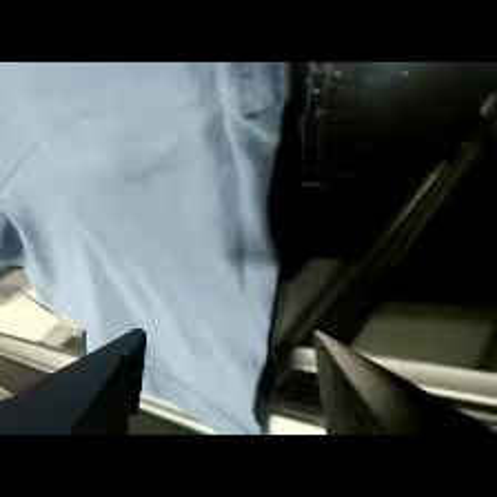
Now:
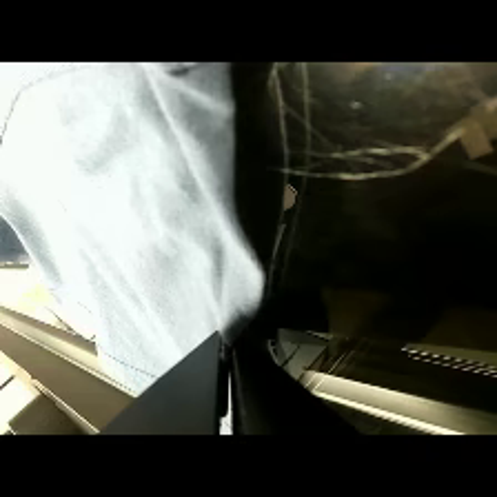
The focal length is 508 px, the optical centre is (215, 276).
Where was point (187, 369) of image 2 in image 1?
on the gripper
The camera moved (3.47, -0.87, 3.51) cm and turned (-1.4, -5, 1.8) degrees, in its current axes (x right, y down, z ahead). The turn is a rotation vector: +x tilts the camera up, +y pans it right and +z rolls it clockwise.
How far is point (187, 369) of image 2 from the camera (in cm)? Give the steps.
Match in image 1: it moves with the camera, so can't triangulate
Depth ≈ 12.9 cm
